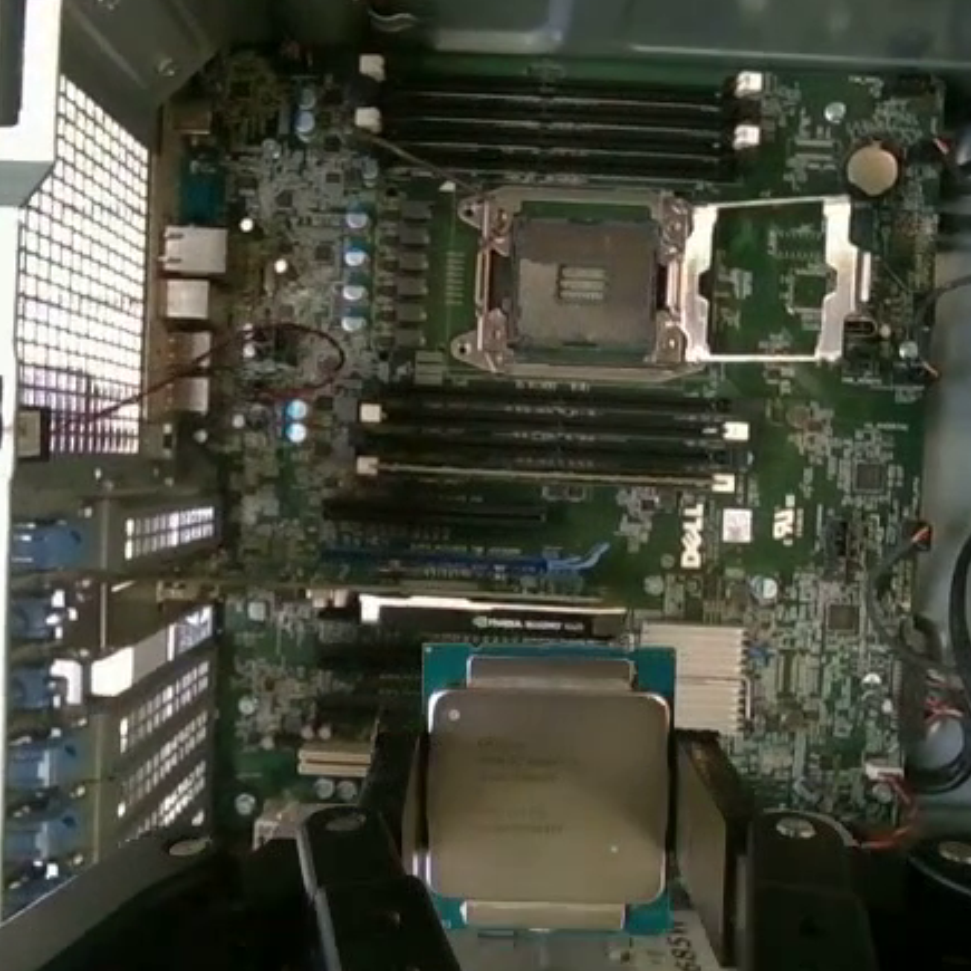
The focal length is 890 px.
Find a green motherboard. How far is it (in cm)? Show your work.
Location: (579, 376)
Edges: (207, 440), (919, 448)
Size in the image = sqrt((919 - 207)^2 + (448 - 440)^2) = 712 px
Real size: about 29.2 cm
Depth = focal length * real size / size in the image = 890 * 29.2 / 712 = 36.5 cm
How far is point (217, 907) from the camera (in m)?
0.100
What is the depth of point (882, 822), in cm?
36.4
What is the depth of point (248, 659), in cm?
36.5
